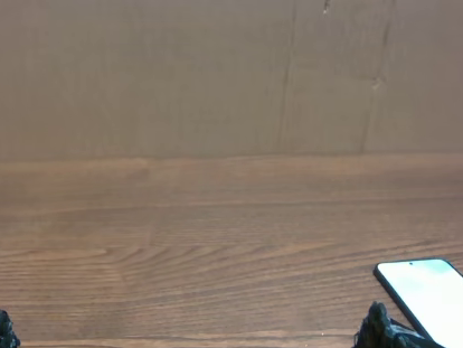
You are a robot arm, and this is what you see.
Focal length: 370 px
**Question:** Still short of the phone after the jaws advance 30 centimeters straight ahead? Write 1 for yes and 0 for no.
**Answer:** 0

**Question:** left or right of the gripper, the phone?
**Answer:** Right

